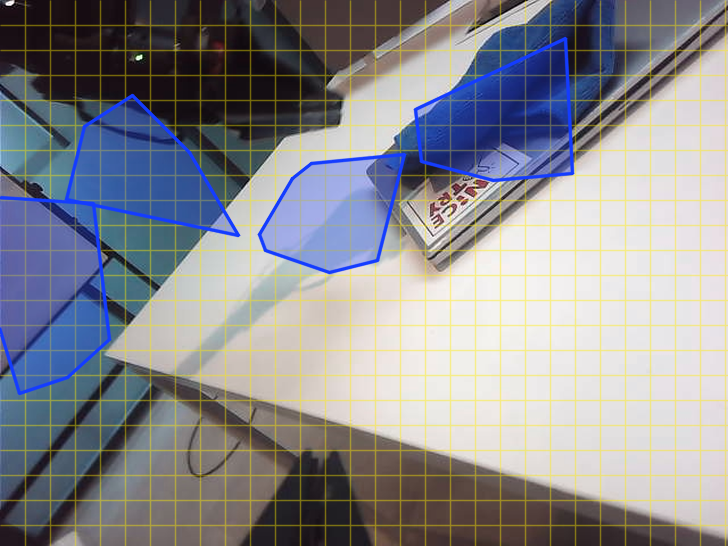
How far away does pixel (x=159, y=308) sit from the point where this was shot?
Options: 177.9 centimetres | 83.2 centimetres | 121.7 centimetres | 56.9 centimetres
83.2 centimetres
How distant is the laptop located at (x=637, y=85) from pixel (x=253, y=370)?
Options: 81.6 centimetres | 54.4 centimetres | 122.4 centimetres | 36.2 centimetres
36.2 centimetres
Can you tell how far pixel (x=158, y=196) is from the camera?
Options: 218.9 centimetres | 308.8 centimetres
308.8 centimetres
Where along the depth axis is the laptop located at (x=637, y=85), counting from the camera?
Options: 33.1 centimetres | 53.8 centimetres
33.1 centimetres
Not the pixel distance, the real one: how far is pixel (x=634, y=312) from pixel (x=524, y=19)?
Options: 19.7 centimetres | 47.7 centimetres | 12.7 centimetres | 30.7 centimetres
47.7 centimetres
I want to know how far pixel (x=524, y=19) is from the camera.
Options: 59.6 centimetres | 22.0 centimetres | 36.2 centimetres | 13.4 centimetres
59.6 centimetres
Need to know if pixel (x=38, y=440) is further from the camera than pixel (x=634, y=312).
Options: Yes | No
Yes
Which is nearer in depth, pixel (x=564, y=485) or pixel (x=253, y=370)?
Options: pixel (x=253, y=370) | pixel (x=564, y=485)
pixel (x=564, y=485)
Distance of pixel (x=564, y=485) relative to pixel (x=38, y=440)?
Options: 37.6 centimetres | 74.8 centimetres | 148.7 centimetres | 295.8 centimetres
295.8 centimetres
